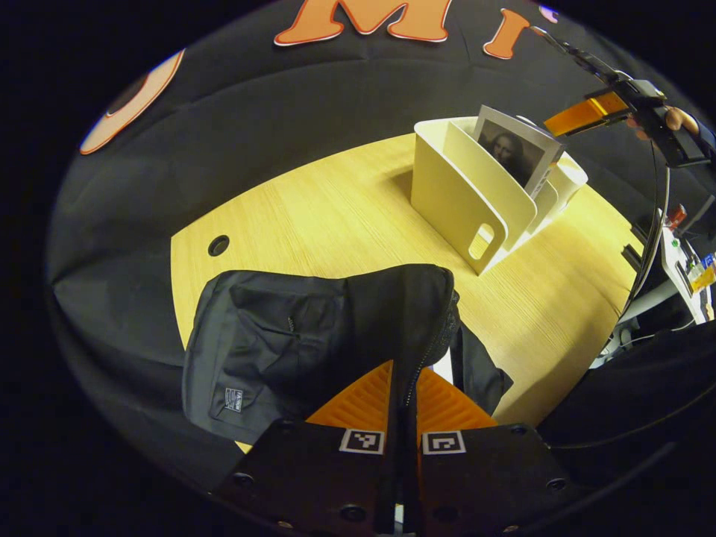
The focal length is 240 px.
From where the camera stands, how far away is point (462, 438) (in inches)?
2.22

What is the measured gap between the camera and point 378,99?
43.2 cm

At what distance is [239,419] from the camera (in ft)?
0.75

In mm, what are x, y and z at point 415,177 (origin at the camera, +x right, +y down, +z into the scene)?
(96, -184, 386)

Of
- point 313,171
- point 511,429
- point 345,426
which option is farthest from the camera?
point 313,171

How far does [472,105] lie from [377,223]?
1.923 ft

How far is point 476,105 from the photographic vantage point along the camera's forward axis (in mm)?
523

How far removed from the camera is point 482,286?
0.35 m

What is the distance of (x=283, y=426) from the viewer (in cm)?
6.8

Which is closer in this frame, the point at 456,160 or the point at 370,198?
the point at 456,160

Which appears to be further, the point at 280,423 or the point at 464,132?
the point at 464,132

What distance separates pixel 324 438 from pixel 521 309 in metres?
0.39

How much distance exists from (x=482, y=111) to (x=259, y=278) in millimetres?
471

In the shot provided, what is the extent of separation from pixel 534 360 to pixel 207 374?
0.50m

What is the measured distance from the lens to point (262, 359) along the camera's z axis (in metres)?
0.29

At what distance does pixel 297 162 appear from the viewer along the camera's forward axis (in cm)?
53.6

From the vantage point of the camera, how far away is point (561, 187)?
321 mm

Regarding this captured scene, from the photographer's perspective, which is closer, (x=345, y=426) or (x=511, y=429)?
(x=511, y=429)

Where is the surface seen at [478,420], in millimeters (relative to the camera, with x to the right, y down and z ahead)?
(47, 72, 71)

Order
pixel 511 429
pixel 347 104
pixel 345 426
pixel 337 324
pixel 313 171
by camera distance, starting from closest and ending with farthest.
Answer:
pixel 511 429 → pixel 345 426 → pixel 337 324 → pixel 347 104 → pixel 313 171

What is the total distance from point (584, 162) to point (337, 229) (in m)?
1.11

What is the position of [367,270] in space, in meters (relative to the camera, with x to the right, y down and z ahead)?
(0.015, 0.003, 0.394)

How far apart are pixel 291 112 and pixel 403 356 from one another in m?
0.53
